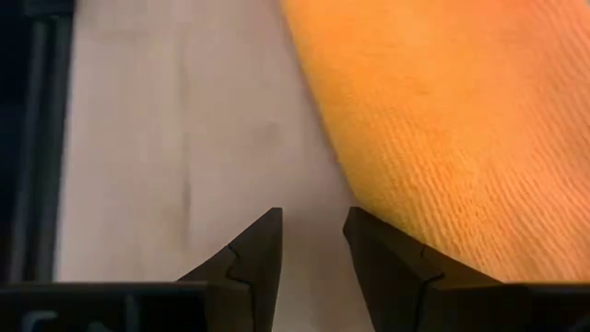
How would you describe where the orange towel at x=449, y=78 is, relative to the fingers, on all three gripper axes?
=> right: 4.2 centimeters, up: 4.8 centimeters, forward: 0.9 centimeters
